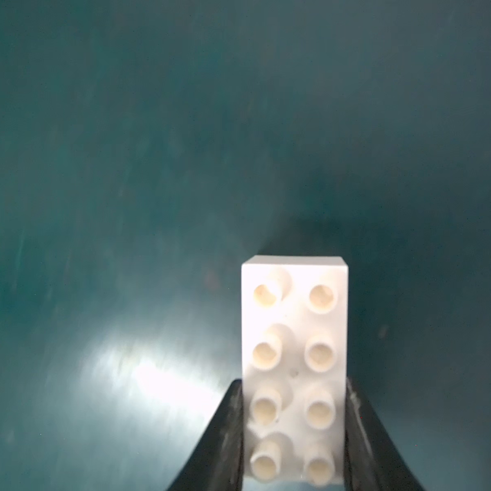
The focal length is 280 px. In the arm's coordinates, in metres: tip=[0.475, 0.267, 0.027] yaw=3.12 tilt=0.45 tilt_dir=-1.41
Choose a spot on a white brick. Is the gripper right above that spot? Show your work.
White brick: at (295, 323)
Spot straight below the gripper: (285, 398)
Offset right in the image ≈ 0.003 m
Offset up in the image ≈ 0.029 m
Image right, in the arm's axes = (cos(yaw), sin(yaw)) = (cos(3.12), sin(3.12)) = (-1.000, 0.022)
Image up, in the arm's axes = (-sin(yaw), cos(yaw)) = (-0.022, -1.000)
Move = offset right * image right + offset up * image up = 0.003 * (-1.000, 0.022) + 0.029 * (-0.022, -1.000) = (-0.004, -0.029) m
Goal = tip + move = (0.475, 0.267) + (-0.004, -0.029) = (0.471, 0.238) m
Length of the move = sqrt((-0.004)^2 + (-0.029)^2) = 0.029 m
Lined up (within 0.02 m)? 0.029 >= 0.02, so no
